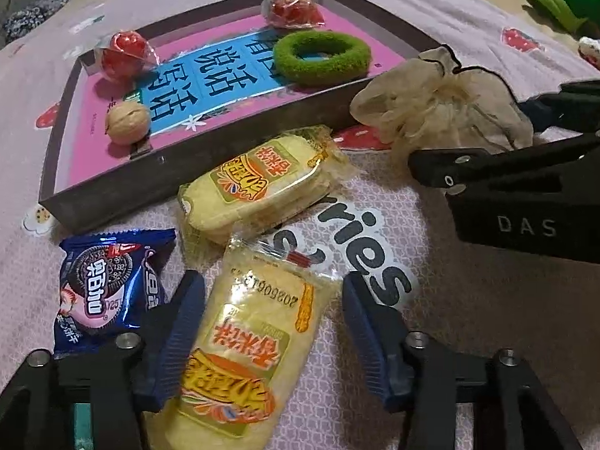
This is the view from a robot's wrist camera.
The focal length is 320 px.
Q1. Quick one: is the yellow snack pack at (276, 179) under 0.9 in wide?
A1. no

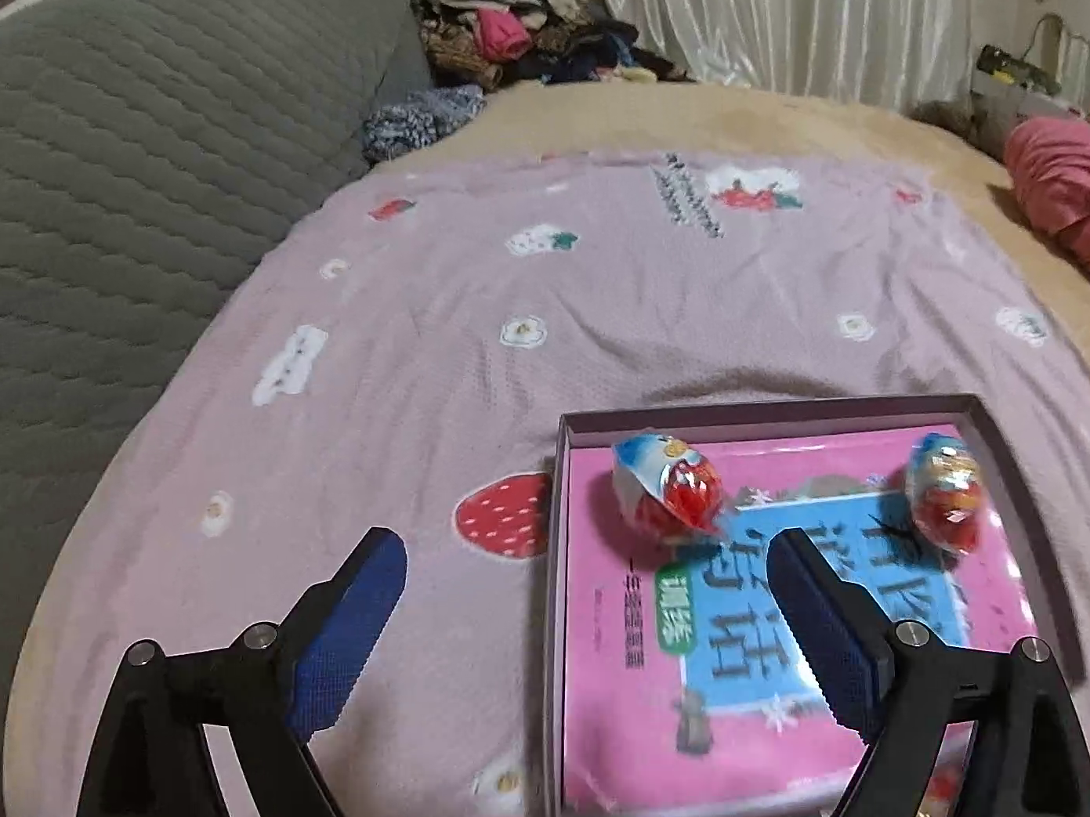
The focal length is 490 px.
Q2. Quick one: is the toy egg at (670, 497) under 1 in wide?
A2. no

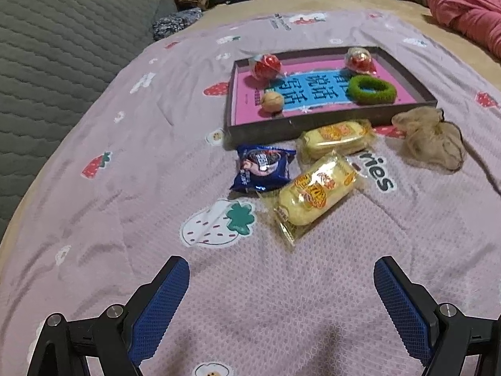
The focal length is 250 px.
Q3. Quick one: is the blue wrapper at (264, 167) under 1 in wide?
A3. no

